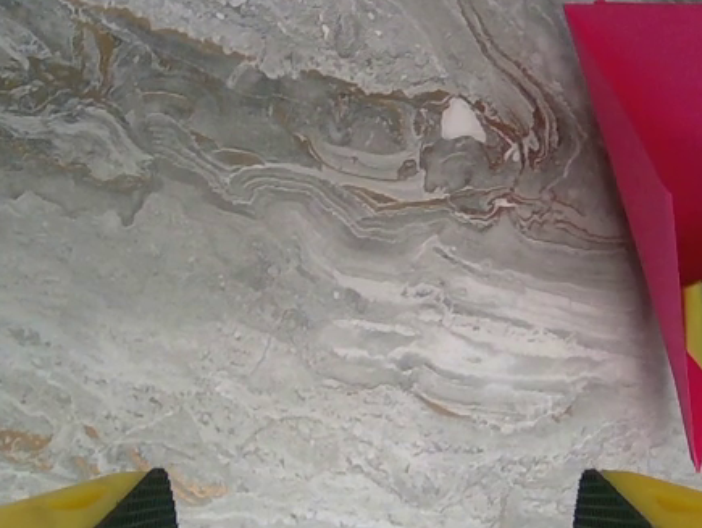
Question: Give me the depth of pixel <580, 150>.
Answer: 28.1 cm

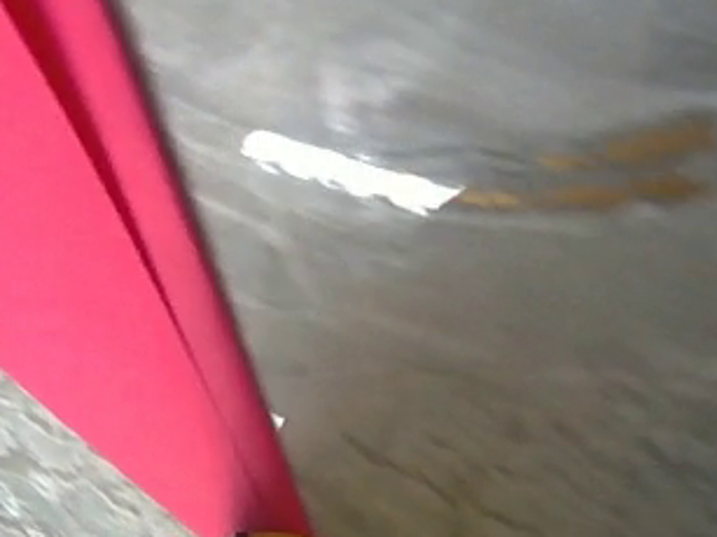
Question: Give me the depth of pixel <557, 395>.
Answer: 6.8 cm

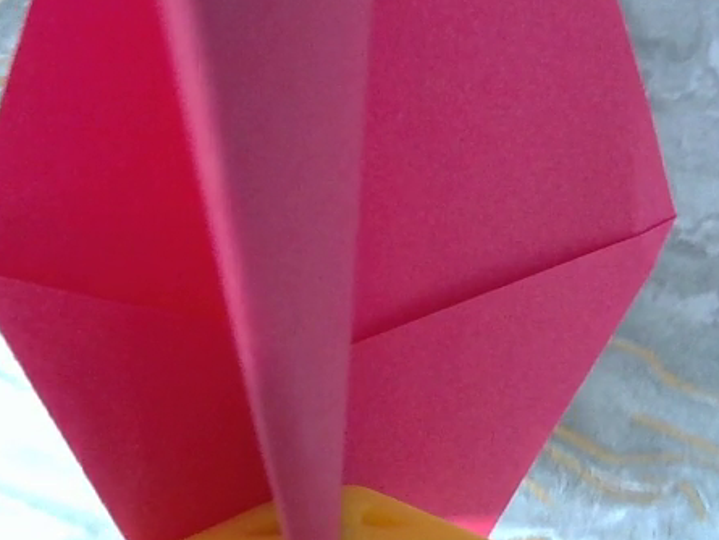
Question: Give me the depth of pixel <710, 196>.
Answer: 9.5 cm

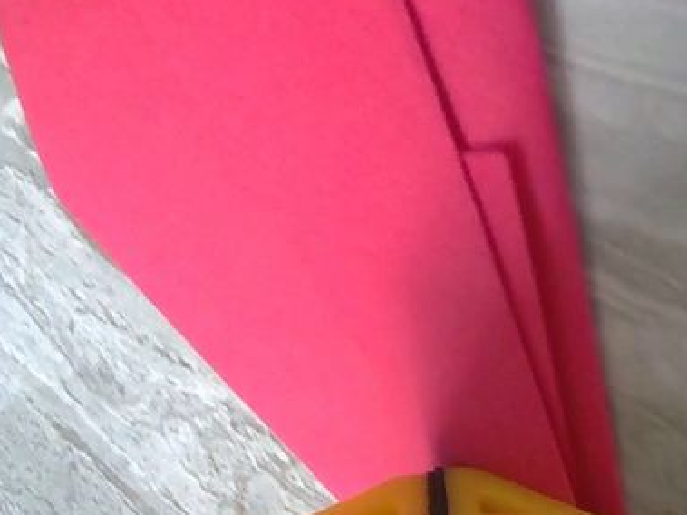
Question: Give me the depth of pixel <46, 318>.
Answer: 14.9 cm

